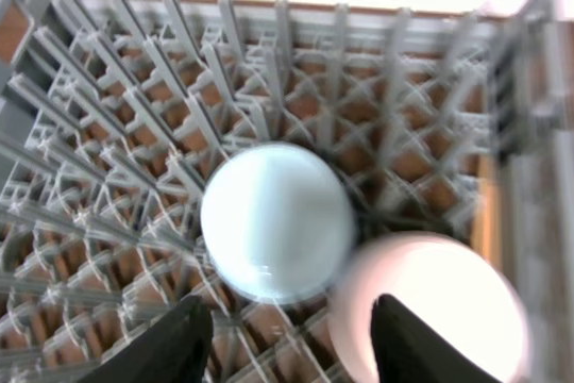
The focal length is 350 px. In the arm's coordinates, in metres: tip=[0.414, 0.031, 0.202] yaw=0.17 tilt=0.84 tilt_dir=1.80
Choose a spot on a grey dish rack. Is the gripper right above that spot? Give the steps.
Grey dish rack: at (52, 262)
Going straight down, the gripper lands at: (299, 325)
Offset right in the image ≈ -0.226 m
Offset up in the image ≈ 0.052 m
Image right, in the arm's axes = (cos(yaw), sin(yaw)) = (cos(0.17), sin(0.17)) = (0.986, 0.169)
Image up, in the arm's axes = (-sin(yaw), cos(yaw)) = (-0.169, 0.986)
Move = offset right × image right + offset up × image up = -0.226 × (0.986, 0.169) + 0.052 × (-0.169, 0.986) = (-0.232, 0.013) m
Goal = tip + move = (0.414, 0.031) + (-0.232, 0.013) = (0.182, 0.044) m
Distance to move = √((-0.232)² + 0.013²) = 0.232 m
Lined up (within 0.02 m)? 0.232 ≥ 0.02, so no
